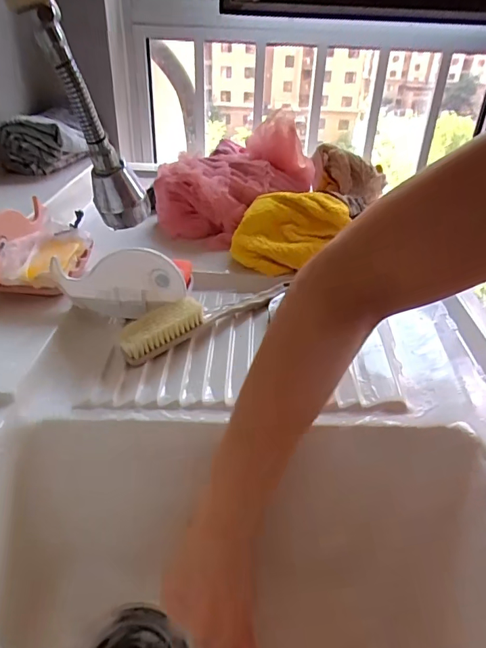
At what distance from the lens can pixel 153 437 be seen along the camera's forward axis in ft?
1.393

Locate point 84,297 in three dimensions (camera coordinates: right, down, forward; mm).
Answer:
(-176, -30, 515)

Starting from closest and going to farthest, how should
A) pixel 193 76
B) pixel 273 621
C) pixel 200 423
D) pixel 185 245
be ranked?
pixel 200 423 < pixel 273 621 < pixel 185 245 < pixel 193 76

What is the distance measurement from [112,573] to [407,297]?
382 mm

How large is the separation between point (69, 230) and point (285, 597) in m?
0.494

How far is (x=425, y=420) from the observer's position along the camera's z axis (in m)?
0.407

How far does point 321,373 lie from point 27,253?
1.305ft

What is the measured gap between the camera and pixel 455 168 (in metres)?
0.256

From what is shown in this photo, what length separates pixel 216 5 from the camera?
0.792m

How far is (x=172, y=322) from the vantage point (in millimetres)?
466

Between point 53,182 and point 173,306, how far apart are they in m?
0.423

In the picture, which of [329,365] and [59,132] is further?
[59,132]

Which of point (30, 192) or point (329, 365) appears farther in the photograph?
point (30, 192)

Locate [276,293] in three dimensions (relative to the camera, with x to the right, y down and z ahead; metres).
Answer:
(0.040, -0.036, 0.549)

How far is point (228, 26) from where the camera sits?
0.865m

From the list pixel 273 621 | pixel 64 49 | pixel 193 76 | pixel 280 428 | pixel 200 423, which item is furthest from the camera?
pixel 193 76

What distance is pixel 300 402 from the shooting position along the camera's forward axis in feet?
1.116

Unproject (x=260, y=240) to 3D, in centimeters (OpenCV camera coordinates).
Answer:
(2.2, -10.6, 59.1)

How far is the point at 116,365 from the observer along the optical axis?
1.503 ft

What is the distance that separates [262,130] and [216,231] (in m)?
0.173

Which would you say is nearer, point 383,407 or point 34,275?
point 383,407

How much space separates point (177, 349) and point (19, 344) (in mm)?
159

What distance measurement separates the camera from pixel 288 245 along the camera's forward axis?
1.922ft
